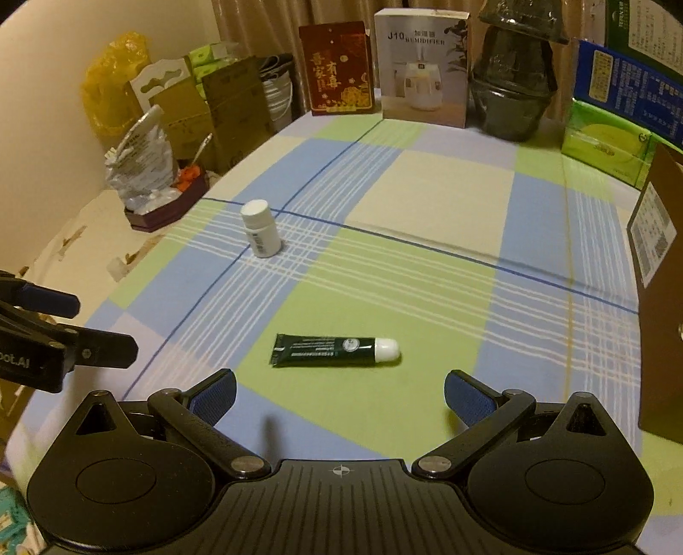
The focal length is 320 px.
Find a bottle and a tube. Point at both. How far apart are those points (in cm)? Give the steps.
Bottle: at (260, 235), depth ~ 26.1 cm
Tube: at (335, 350), depth ~ 19.5 cm
Difference in the image plane ~ 10.6 cm
Depth difference = 26.1 - 19.5 = 6.6 cm
Distance = sqrt(difference in the image plane**2 + depth difference**2) = sqrt(10.6**2 + 6.6**2) = 12.5 cm
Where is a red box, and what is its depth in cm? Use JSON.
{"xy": [337, 71], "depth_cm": 40.8}
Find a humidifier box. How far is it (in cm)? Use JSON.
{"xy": [422, 68], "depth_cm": 36.1}
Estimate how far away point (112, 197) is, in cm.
108.4
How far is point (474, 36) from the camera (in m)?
0.310
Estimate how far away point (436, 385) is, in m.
0.184
